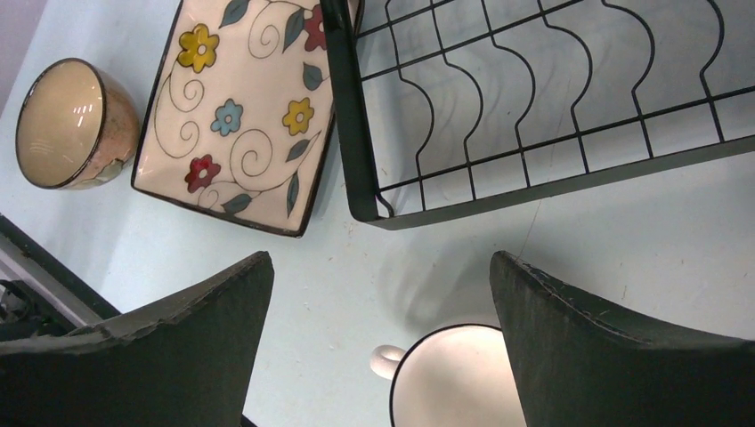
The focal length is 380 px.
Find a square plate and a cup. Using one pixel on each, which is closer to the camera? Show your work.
Square plate: pixel (239, 117), depth ≈ 35.6 cm
Cup: pixel (77, 129), depth ≈ 41.2 cm
Compare the depths: 35.6 < 41.2
Closer to the camera: square plate
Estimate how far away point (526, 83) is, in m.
0.26
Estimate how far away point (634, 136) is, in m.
0.23
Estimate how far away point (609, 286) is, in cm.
24.7
